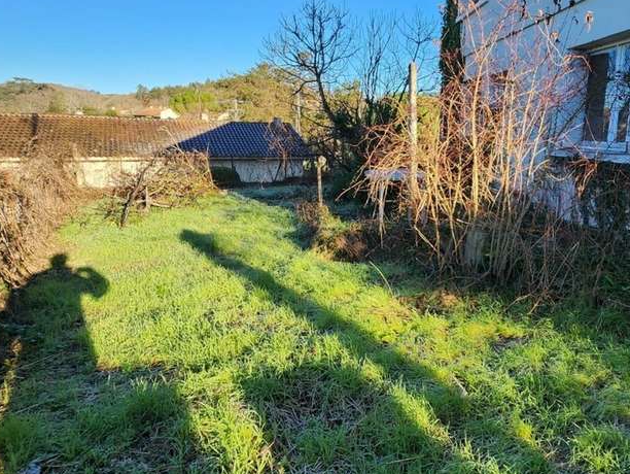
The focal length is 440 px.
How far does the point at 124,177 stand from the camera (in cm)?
1229

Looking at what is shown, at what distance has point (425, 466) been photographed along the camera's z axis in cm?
225

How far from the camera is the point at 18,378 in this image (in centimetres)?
373

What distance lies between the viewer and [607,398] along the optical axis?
250cm

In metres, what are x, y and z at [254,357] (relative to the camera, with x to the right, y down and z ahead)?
(-0.41, 0.89, 3.54)

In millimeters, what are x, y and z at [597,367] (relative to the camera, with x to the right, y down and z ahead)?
(1949, 895, 2820)

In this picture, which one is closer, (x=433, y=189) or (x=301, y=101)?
(x=433, y=189)

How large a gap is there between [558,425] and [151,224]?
9.16 meters

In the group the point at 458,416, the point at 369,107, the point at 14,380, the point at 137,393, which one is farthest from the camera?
the point at 369,107

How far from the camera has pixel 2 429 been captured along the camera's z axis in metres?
2.92

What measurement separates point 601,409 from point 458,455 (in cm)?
96

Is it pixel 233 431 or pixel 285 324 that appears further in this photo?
pixel 285 324

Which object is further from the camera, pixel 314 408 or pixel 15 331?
pixel 15 331

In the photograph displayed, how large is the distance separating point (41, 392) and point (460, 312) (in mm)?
3235

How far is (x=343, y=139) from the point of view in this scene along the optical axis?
13.1 meters

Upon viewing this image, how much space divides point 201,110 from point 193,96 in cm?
574

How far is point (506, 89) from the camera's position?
4.09 metres

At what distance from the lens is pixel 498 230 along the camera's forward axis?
4175 mm

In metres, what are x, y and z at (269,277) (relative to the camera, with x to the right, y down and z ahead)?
(-0.48, 0.46, 5.47)

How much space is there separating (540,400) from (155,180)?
11215 mm

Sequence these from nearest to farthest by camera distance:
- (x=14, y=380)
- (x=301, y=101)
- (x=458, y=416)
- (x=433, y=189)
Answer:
(x=458, y=416) → (x=14, y=380) → (x=433, y=189) → (x=301, y=101)

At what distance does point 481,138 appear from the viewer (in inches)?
168

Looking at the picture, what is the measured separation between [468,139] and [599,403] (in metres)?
2.77
